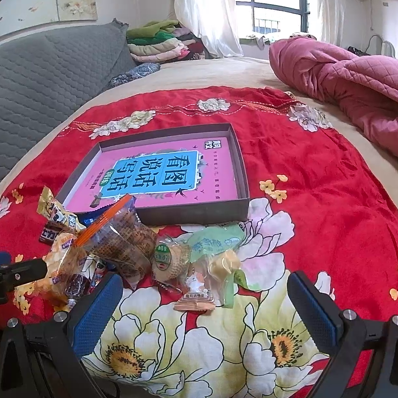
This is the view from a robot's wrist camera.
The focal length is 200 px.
What distance separates the pink book located at (156, 173) from the camera? Report lengths in millimeters. No need to be exact. Say it as you would aloud.
Three hundred twenty-eight millimetres.
Which one is more in the foreground, the spot at pixel (281, 105) or the spot at pixel (94, 223)?
The spot at pixel (94, 223).
What's the camera depth reading for the spot at pixel (48, 134)? Report lengths in millimeters. No need to be exact. Say it as you would aloud.
Six hundred fifty millimetres.
I'd like the distance from the camera to the spot at pixel (74, 71). Report lengths in millimeters. No need to be exact. Say it as you would aloud.
Eight hundred six millimetres.
Depth ordering question: the spot at pixel (299, 276) in front of the spot at pixel (226, 334) relative to the camera? Answer yes or no.
Yes.
How far into the scene is the spot at pixel (212, 271), counting from the camera? Report lengths in millimeters. No need to be exact. Say it as you would aloud.
One hundred seventy-four millimetres.
